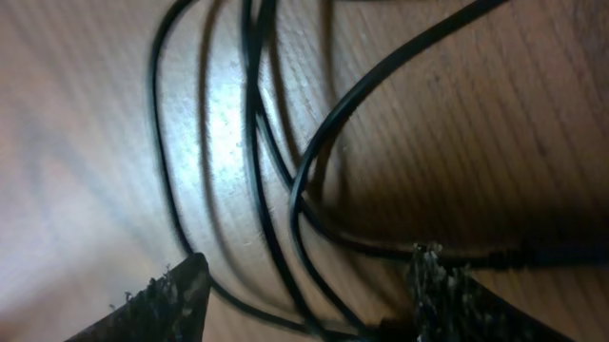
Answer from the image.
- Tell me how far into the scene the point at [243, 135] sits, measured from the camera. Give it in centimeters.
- About 12.4 centimeters from the camera.
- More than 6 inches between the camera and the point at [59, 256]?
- yes
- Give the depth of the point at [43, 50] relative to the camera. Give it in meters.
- It's roughly 0.143 meters from the lens.
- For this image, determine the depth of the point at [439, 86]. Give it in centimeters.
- Roughly 9.9 centimeters from the viewpoint.
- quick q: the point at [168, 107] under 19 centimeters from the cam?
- yes
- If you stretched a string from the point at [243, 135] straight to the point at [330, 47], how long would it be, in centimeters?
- About 4.8 centimeters.
